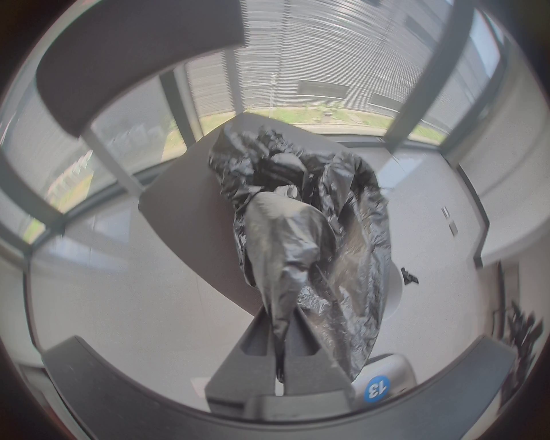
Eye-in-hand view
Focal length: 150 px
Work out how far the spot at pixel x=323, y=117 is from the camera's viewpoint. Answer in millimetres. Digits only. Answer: 769
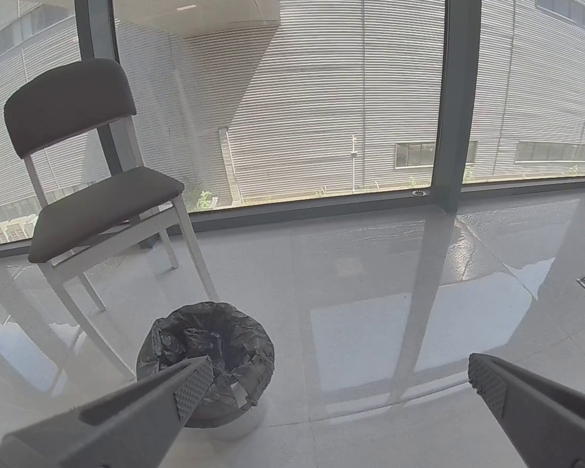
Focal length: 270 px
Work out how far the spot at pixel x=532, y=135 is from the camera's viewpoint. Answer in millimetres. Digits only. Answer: 1123
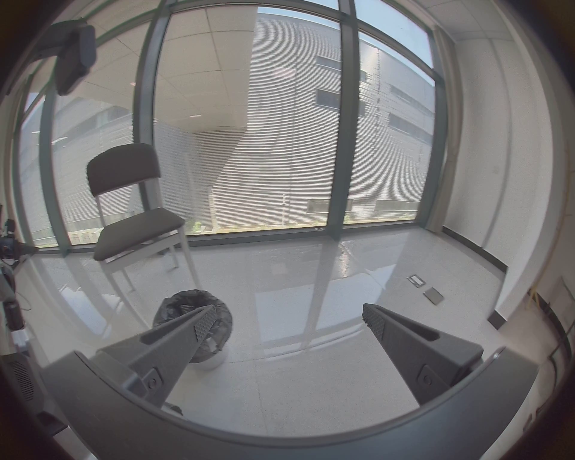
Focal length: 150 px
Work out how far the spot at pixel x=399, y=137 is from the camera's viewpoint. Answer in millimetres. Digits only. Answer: 1254
